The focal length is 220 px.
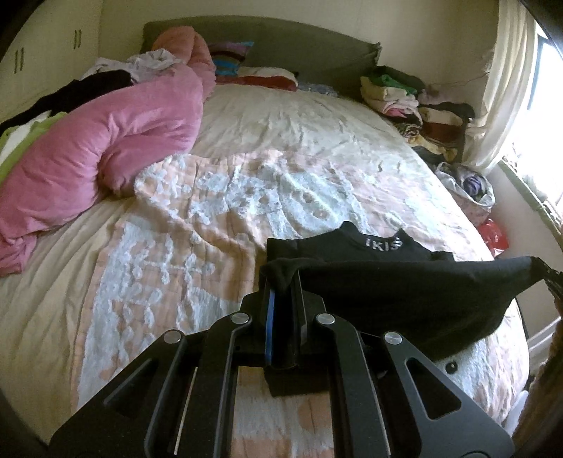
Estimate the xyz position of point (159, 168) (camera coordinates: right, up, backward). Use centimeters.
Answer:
(-24.3, 11.3, -37.5)

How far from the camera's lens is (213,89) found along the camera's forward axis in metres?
1.023

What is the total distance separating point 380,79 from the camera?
4.117ft

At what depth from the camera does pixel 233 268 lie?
11.41 inches

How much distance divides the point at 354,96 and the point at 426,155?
0.819m

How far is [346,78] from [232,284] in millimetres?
1971

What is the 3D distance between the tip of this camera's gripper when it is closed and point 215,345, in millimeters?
74

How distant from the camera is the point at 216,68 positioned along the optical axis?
48.11 inches

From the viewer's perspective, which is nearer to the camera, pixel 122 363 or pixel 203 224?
pixel 122 363

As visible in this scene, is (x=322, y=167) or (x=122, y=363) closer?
(x=122, y=363)

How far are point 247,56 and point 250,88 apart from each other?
0.497m

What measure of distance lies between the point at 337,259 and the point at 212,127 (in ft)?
1.992

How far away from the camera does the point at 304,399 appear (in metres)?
0.187

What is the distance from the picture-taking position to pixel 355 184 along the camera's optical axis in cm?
53.0

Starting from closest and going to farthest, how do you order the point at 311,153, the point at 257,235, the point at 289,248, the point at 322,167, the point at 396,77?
1. the point at 289,248
2. the point at 257,235
3. the point at 322,167
4. the point at 311,153
5. the point at 396,77

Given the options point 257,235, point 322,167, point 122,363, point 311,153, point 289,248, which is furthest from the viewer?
point 311,153

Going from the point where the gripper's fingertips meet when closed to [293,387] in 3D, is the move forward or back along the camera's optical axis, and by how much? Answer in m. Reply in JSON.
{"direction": "forward", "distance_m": 0.062}

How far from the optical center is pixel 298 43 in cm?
134.3

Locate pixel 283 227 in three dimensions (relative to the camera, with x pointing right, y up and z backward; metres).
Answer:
(0.005, -0.005, -0.376)

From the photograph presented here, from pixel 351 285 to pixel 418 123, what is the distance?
68.99 inches

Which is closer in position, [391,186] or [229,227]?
[229,227]

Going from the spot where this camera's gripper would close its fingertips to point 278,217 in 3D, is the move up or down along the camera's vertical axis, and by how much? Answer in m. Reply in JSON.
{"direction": "up", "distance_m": 0.048}

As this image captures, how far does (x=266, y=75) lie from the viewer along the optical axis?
1331 mm

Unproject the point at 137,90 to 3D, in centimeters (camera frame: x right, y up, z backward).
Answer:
(-36.2, 33.8, -37.7)

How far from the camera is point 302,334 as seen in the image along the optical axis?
0.067 m

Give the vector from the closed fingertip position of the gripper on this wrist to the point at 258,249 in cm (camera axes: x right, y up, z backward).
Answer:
(-3.2, -0.1, -18.3)

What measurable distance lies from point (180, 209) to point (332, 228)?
0.927ft
